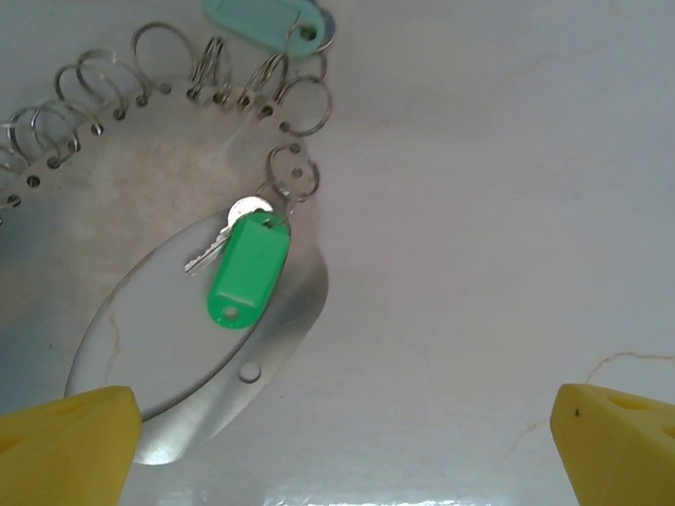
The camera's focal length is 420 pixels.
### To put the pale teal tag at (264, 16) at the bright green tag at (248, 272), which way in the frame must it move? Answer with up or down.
Down.

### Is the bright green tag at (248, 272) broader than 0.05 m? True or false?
False.

